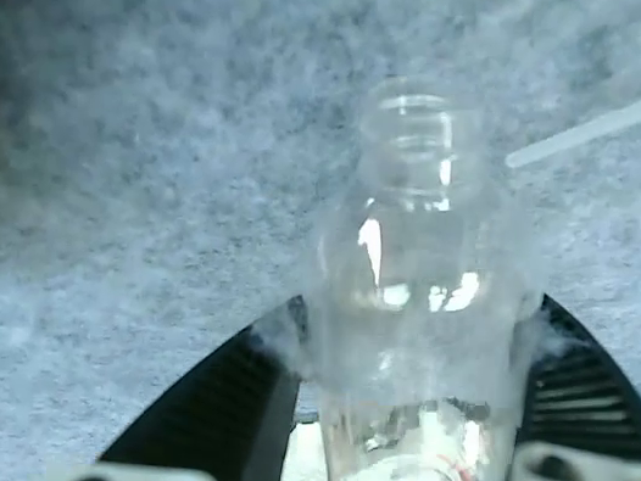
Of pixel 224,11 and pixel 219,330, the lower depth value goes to pixel 224,11.
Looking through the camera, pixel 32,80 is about 10 centimeters away.
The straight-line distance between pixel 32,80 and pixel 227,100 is 3 centimeters.
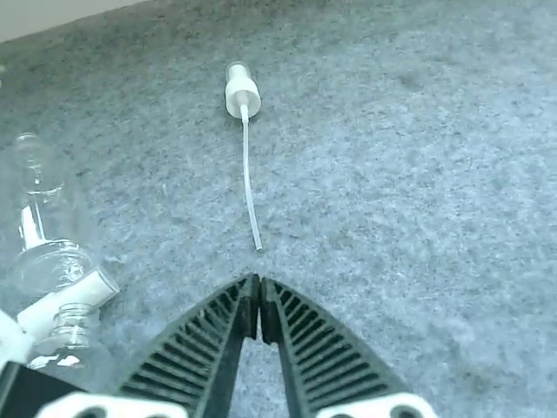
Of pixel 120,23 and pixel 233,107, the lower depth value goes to pixel 233,107.
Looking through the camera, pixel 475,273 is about 18 centimeters away.
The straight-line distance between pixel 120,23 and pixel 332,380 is 38 centimeters.
